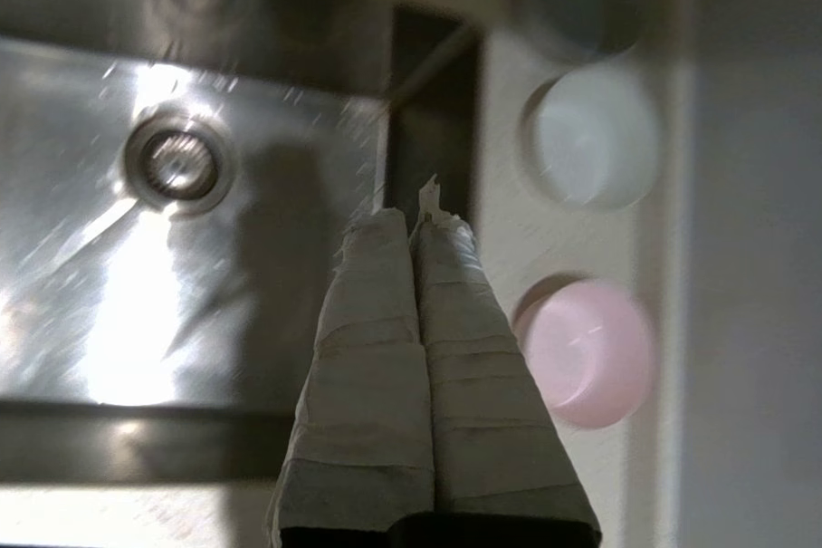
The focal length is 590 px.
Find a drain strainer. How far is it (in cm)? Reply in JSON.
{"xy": [177, 160], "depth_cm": 63.7}
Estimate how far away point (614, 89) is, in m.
0.514
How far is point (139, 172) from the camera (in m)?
0.629
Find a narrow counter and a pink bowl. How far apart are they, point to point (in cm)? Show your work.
Narrow counter: at (499, 237), depth ≈ 48.1 cm
Pink bowl: at (587, 351), depth ≈ 49.0 cm
Gap in the image plane ≈ 12.3 cm
Depth gap = 49.0 − 48.1 = 0.9 cm
Total distance = √(gap in the image plane² + depth gap²) = √(12.3² + 0.9²) = 12.3 cm
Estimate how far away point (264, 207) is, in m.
0.656
